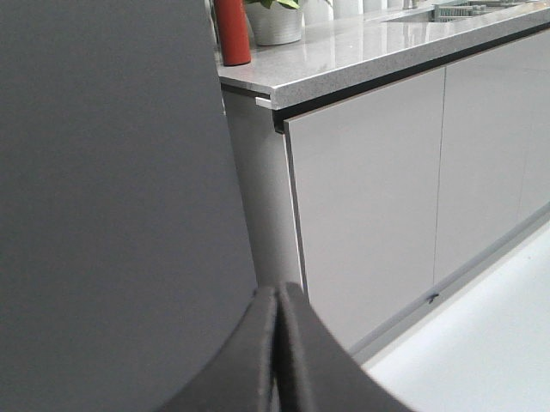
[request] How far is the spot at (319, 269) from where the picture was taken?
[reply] approximately 99.9 cm
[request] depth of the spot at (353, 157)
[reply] approximately 96.5 cm
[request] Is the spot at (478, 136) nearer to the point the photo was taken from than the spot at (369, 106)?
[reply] no
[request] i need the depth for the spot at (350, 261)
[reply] approximately 106.7 cm
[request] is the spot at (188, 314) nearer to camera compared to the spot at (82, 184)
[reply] no
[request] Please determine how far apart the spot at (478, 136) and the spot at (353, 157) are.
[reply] approximately 55.0 cm
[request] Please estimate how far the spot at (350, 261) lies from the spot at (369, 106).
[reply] approximately 38.6 cm
